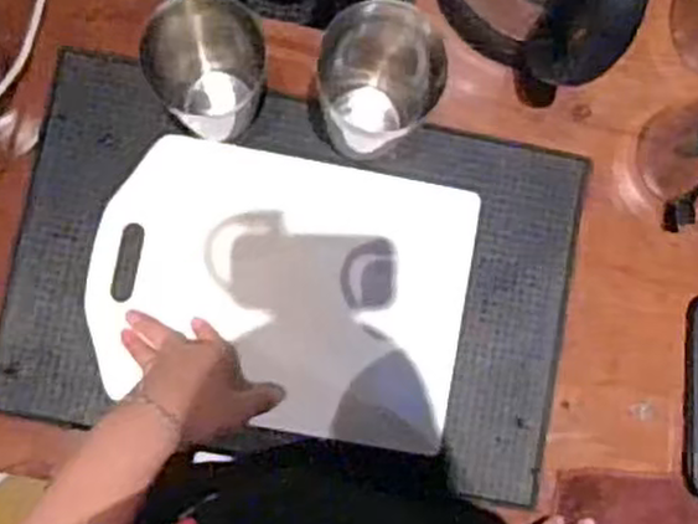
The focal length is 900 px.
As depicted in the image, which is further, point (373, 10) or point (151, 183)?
point (151, 183)

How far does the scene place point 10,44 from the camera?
73.5 cm

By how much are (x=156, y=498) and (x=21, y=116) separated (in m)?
0.323

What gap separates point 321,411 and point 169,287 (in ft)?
0.501

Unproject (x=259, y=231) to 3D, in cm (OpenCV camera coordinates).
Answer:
(-7.1, -2.4, 71.2)

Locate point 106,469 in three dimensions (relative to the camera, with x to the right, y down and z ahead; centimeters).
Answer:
(-13.8, 11.8, 51.4)

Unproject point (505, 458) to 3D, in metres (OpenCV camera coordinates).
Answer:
(0.125, 0.158, 0.716)

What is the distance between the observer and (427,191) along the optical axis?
723 mm

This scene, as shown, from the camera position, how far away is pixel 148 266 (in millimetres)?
705

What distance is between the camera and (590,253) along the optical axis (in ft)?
2.409

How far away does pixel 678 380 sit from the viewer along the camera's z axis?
28.89 inches

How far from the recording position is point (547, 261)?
2.400 feet

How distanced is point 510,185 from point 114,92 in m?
0.330

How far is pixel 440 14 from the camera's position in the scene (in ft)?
2.449

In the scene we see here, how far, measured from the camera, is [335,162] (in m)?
0.736

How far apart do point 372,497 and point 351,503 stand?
0.058 ft

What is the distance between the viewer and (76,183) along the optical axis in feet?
2.385

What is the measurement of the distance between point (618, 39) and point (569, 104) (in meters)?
0.185

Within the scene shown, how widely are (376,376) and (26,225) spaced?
11.86 inches

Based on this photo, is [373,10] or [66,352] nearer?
[373,10]

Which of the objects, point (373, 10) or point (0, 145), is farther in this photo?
point (0, 145)
